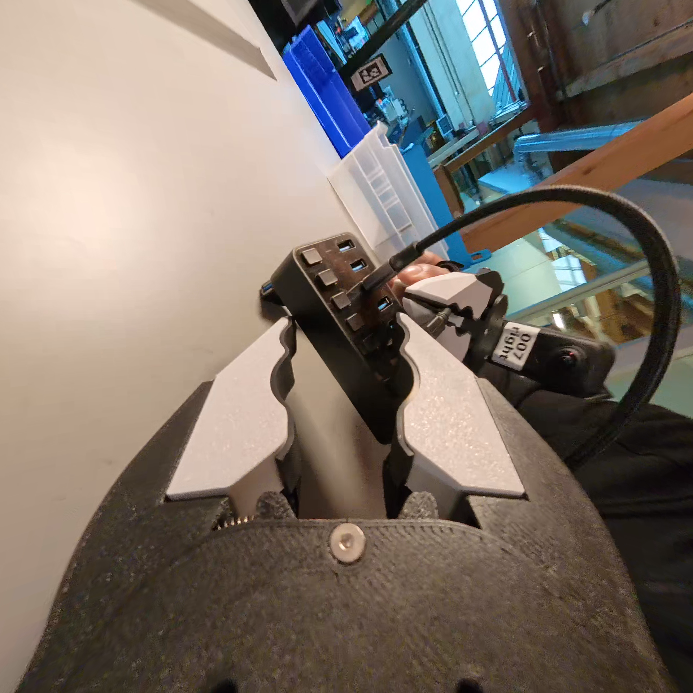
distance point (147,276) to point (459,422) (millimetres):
146
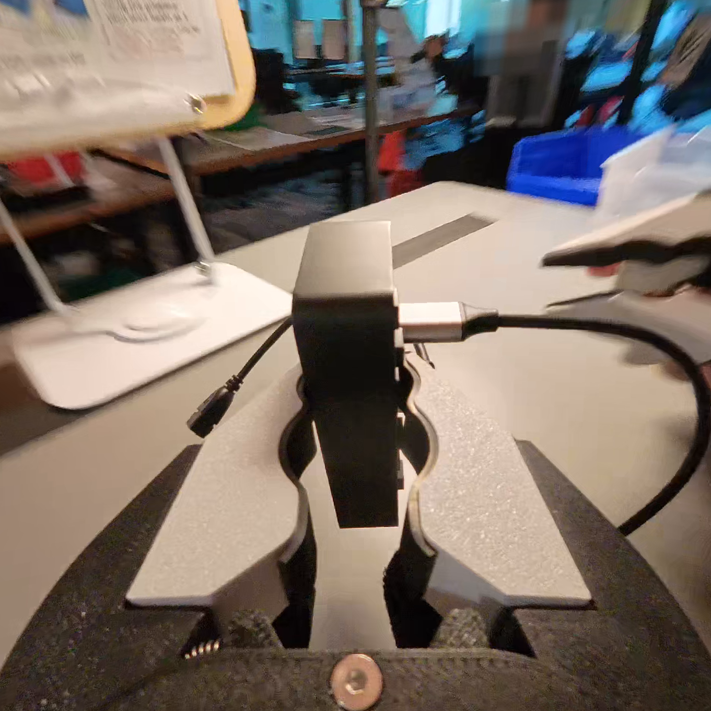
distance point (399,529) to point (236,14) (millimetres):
456
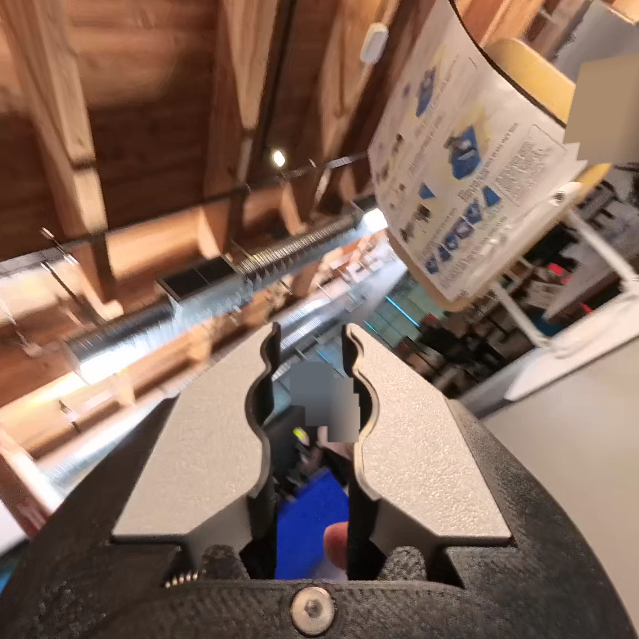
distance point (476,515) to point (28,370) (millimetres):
3796
